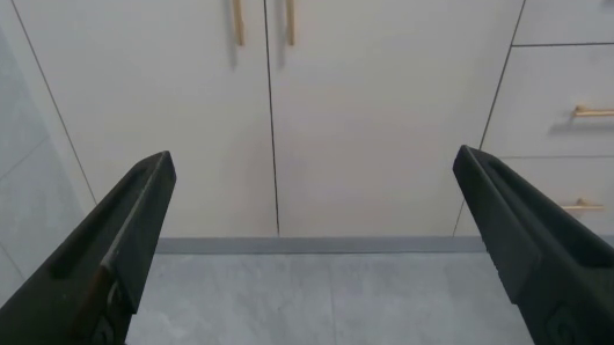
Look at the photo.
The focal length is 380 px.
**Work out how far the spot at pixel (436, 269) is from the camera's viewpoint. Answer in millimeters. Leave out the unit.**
963

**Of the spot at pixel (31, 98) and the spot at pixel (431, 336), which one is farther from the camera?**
spot at pixel (431, 336)

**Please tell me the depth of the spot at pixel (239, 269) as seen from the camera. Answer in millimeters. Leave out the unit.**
943

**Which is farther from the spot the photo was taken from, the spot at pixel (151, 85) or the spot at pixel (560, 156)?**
spot at pixel (560, 156)

